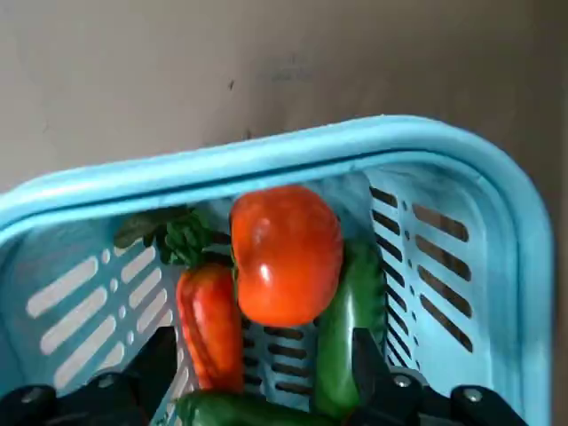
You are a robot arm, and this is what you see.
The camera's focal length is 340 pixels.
Determine if the red pepper is positioned left of the end effector.
[A] No
[B] Yes
Answer: B
what depth is the basket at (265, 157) at
[A] 4.6 cm
[B] 20.9 cm
[C] 9.8 cm
[D] 44.6 cm
Answer: C
The tomato: offset from the fingertips, in the hand frame?
[A] 0.9 cm right, 2.7 cm down, 3.7 cm forward
[B] 0.9 cm right, 2.7 cm up, 3.7 cm forward
Answer: B
After a 5 cm push forward along its pointing axis, is the end effector still shy of the red pepper?
[A] Yes
[B] No
Answer: A
